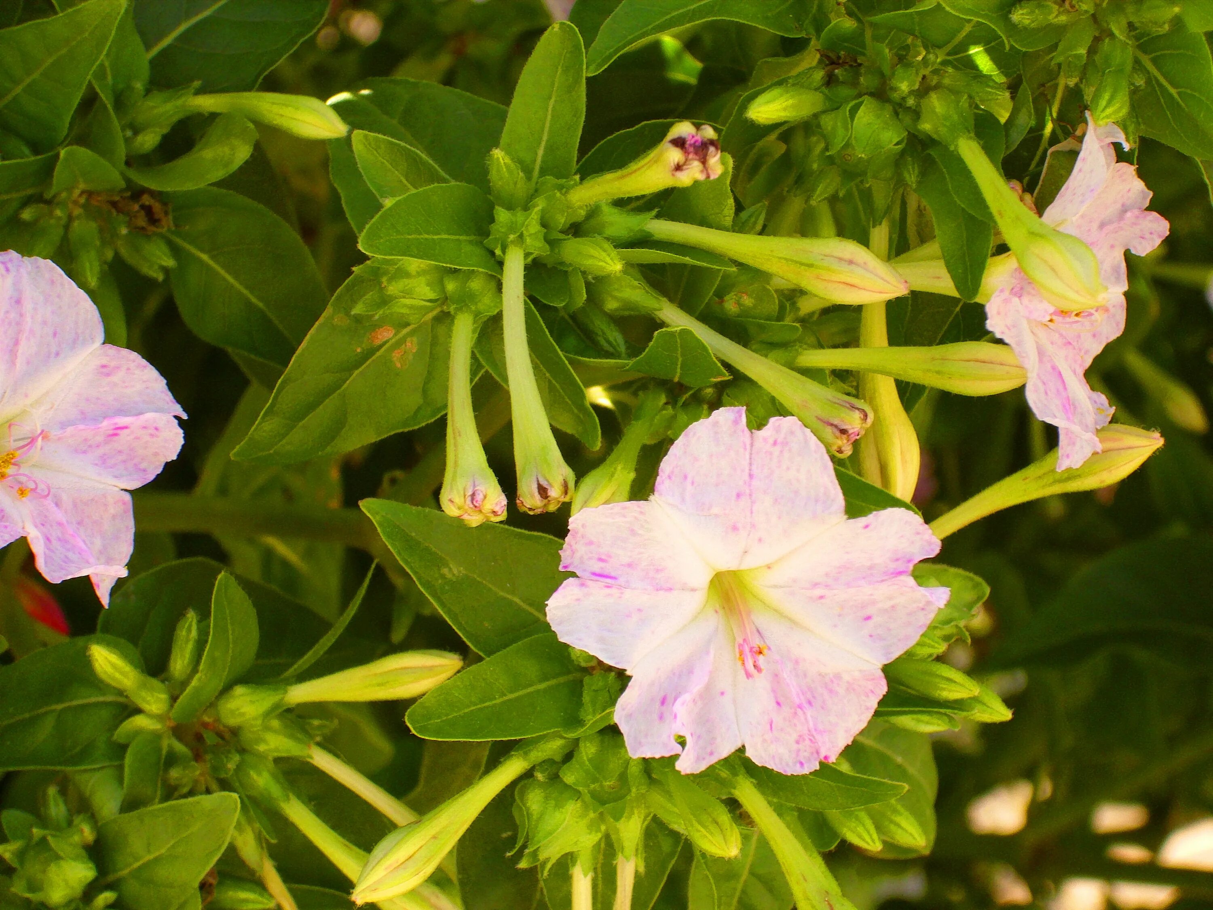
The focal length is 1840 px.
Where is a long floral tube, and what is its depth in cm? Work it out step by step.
Pixel: (929, 365)
Edges: (796, 358), (1026, 375)
Size in the image = sqrt((1026 - 796)^2 + (375 - 358)^2) = 231 px
Physical size: about 1.9 cm
Distance = focal length * physical size / size in the image = 1840 * 1.9 / 231 = 15.1 cm
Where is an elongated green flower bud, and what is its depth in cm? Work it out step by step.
Pixel: (528, 404)
Edges: (506, 249), (545, 511)
Size in the image = sqrt((545 - 506)^2 + (511 - 249)^2) = 265 px
Physical size: about 2.0 cm
Distance = focal length * physical size / size in the image = 1840 * 2.0 / 265 = 13.9 cm
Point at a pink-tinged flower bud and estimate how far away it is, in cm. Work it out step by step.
Pixel: (798, 260)
Edges: (645, 226), (907, 286)
Size in the image = sqrt((907 - 645)^2 + (286 - 226)^2) = 269 px
Physical size: about 2.1 cm
Distance = focal length * physical size / size in the image = 1840 * 2.1 / 269 = 14.4 cm
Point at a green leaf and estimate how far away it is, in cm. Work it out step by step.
Pixel: (353, 380)
Edges: (249, 460), (438, 312)
Size in the image = sqrt((438 - 249)^2 + (460 - 312)^2) = 240 px
Physical size: about 2.1 cm
Distance = focal length * physical size / size in the image = 1840 * 2.1 / 240 = 16.1 cm
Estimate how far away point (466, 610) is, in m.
0.157
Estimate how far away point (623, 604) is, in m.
0.144
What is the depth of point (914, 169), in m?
0.154
